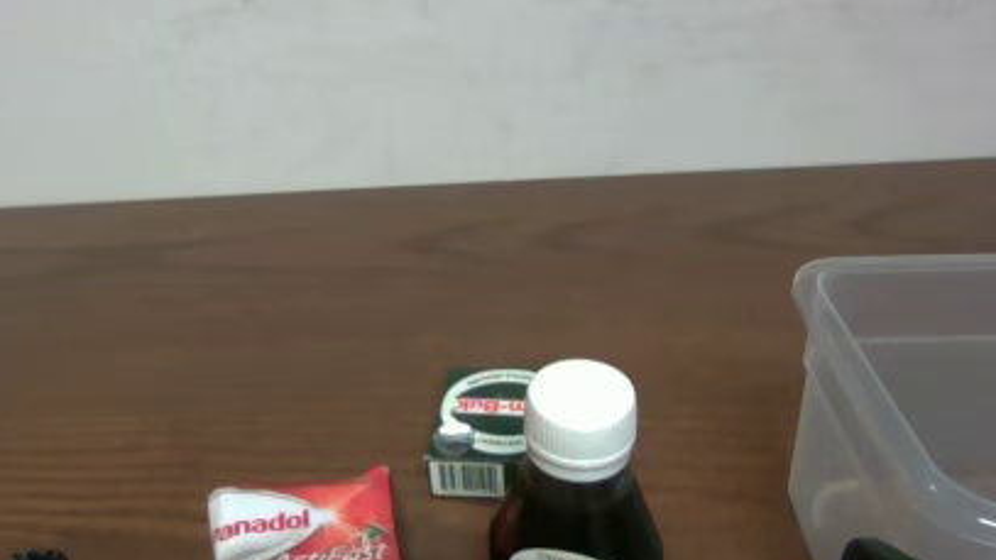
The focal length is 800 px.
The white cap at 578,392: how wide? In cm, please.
2.9 centimeters

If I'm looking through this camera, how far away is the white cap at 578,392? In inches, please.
8.4 inches

